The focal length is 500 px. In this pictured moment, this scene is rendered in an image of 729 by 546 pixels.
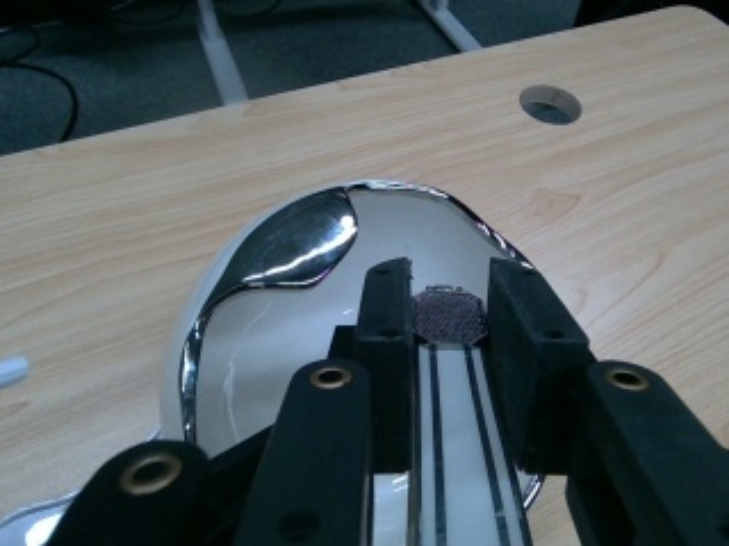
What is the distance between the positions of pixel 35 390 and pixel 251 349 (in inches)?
6.45

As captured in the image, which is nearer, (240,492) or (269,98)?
(240,492)

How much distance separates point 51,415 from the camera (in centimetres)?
23.4

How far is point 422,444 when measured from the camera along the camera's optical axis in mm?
77

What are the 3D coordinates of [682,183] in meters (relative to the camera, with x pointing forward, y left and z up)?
(0.331, -0.224, 0.063)

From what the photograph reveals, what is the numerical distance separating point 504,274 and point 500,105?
314 millimetres

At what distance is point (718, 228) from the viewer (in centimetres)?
30.8

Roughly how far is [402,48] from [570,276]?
4.842 feet

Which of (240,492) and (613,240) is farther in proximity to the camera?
(613,240)

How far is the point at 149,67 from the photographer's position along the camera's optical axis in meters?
1.49

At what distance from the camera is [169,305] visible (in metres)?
0.27

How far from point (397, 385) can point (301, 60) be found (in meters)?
1.59

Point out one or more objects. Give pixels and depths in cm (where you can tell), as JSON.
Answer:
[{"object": "shiny metal bowl", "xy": [295, 244], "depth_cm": 14.4}, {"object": "flat strip", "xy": [454, 433], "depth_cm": 7.8}, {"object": "small mesh disc", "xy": [447, 315]}]

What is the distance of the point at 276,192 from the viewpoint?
0.32 meters

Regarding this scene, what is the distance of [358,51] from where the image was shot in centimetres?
155.2

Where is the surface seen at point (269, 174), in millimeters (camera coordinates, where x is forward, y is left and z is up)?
(325, 60, 64)

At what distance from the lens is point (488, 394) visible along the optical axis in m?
0.09

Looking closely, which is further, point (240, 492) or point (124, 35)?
point (124, 35)
